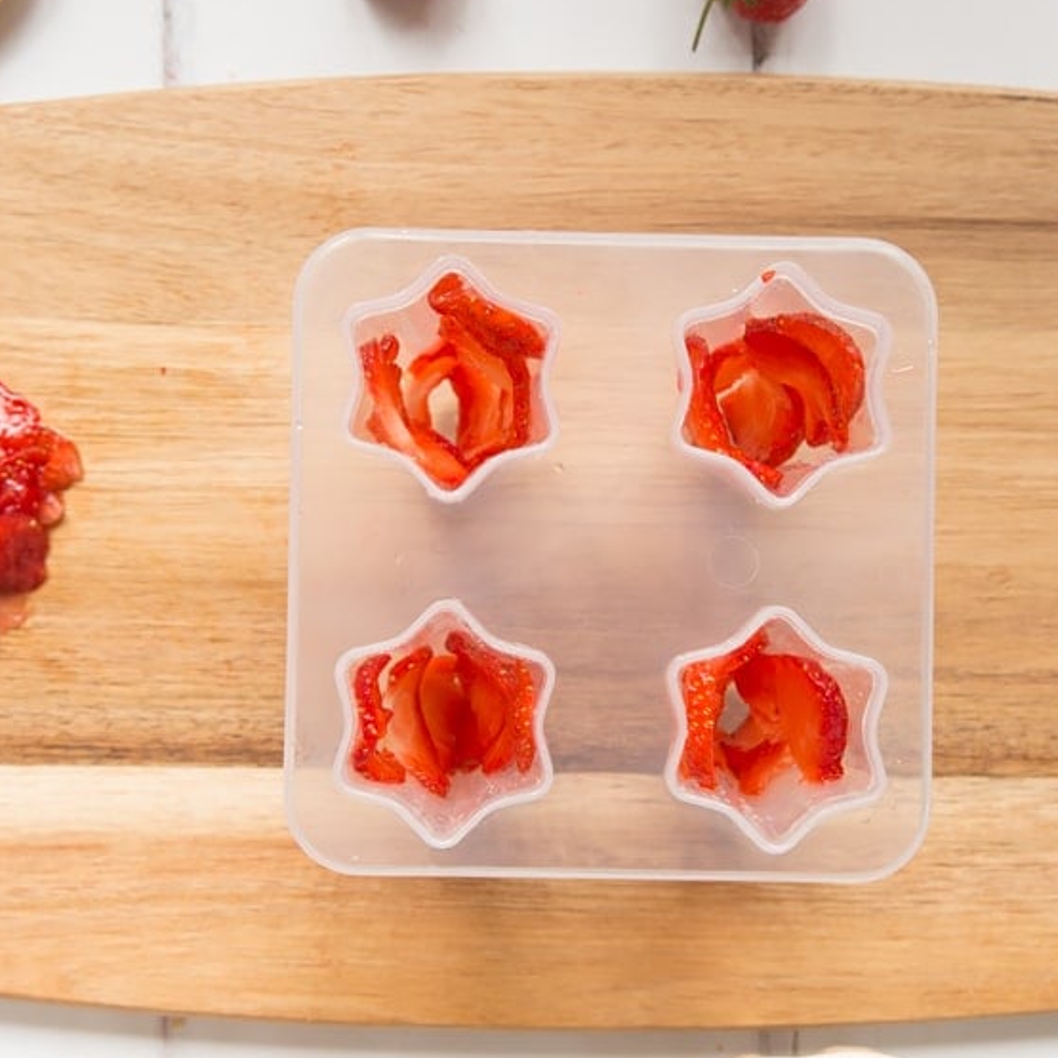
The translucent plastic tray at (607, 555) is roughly 142 millimetres across.
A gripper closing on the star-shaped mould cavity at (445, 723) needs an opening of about 43 millimetres.
